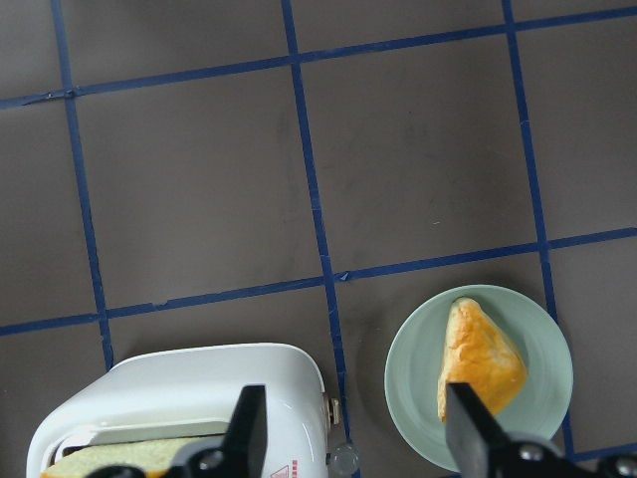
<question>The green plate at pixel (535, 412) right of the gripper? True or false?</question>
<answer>true</answer>
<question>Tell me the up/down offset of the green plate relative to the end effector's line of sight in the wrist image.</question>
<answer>6.3 in down</answer>
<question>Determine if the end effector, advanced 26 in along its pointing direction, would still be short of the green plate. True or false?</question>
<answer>false</answer>
